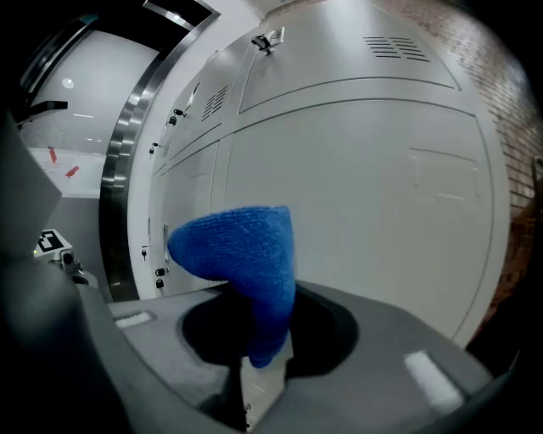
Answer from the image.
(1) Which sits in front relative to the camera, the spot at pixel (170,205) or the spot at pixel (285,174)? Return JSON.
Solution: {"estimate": "spot at pixel (285,174)"}
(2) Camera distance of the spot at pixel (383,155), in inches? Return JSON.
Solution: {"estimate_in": 2.7}
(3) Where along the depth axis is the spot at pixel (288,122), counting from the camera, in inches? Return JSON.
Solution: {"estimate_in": 4.3}
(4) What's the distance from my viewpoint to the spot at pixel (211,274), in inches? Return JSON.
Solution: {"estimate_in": 2.5}
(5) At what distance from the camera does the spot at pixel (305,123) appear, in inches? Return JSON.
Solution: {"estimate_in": 3.9}
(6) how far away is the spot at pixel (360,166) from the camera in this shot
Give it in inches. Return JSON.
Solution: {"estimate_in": 3.1}
